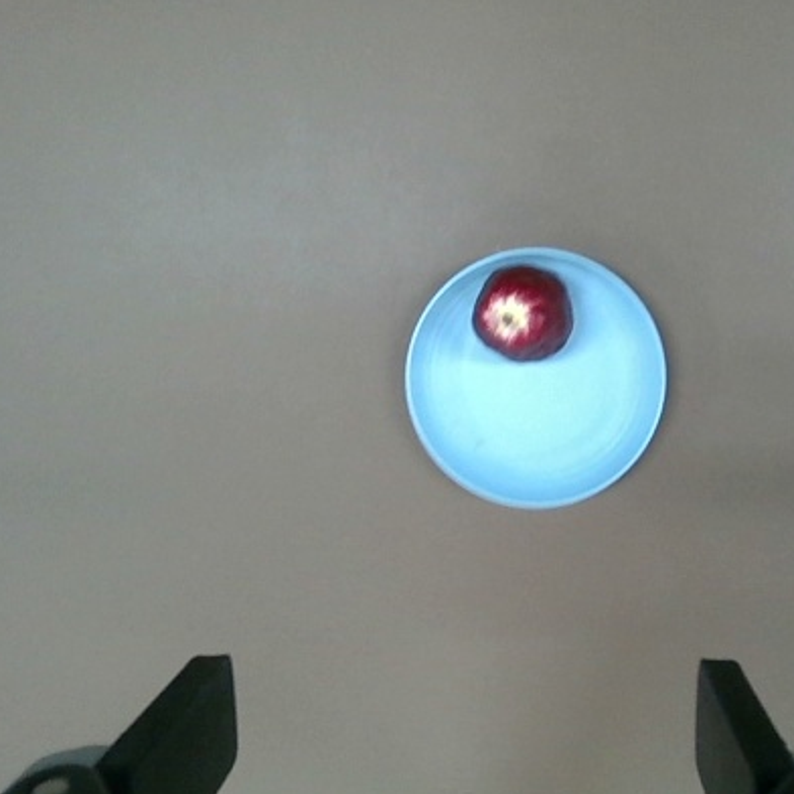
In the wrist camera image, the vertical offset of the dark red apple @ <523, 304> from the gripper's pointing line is 10 centimetres up.
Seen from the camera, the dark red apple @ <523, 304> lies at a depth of 53 centimetres.
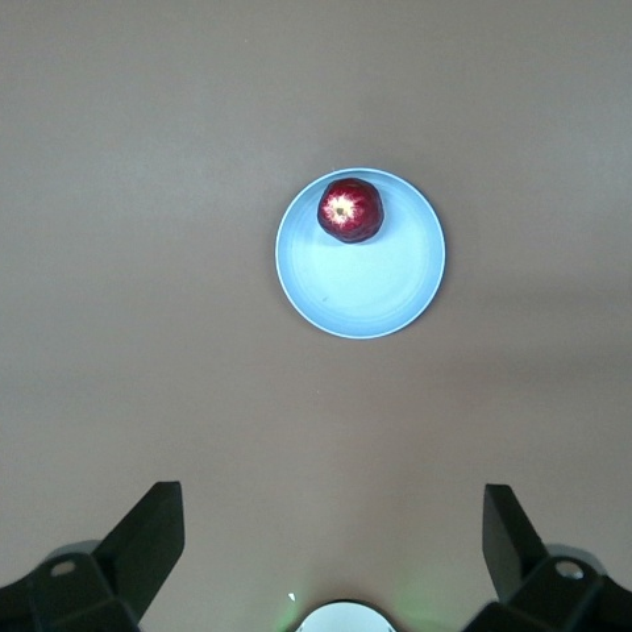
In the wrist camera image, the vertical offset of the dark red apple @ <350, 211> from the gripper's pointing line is 14 centimetres up.
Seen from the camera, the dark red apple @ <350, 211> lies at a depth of 53 centimetres.
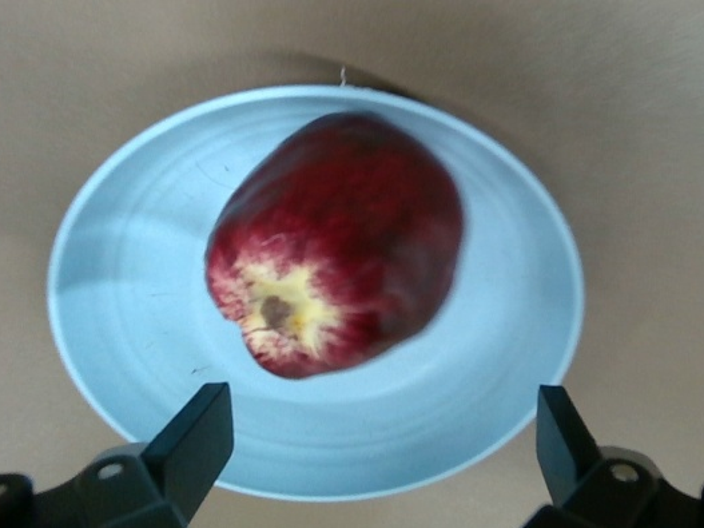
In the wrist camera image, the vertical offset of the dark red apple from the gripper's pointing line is 6 centimetres up.
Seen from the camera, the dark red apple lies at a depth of 13 centimetres.
